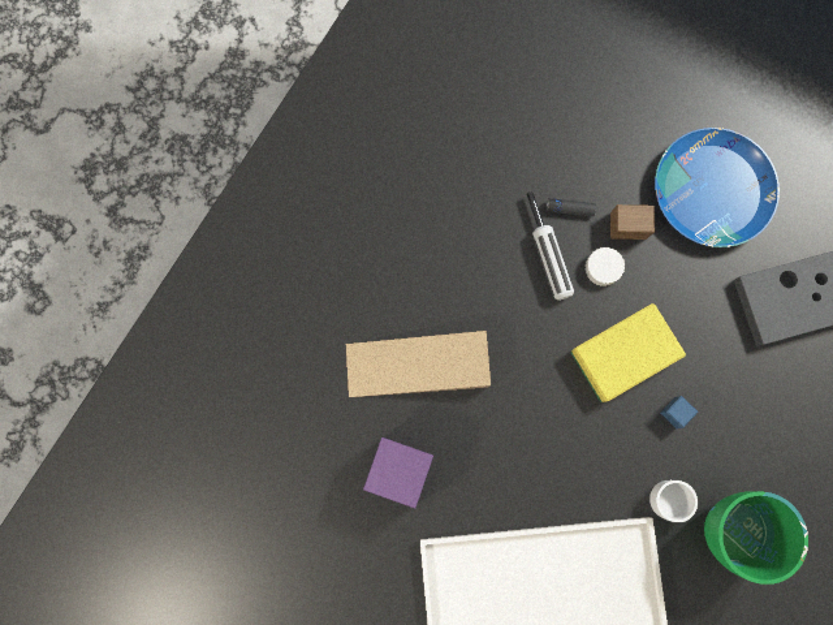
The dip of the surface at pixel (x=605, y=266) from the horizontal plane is 0 degrees.
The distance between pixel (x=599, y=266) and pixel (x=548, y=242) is 59 millimeters.
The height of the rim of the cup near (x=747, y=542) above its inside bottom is 66 millimeters.
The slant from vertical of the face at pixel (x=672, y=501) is 90 degrees.
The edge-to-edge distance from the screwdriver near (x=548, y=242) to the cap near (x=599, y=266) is 20 millimeters.
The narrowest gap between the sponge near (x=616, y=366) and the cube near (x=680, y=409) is 32 millimeters.
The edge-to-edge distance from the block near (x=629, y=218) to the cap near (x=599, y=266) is 14 millimeters.
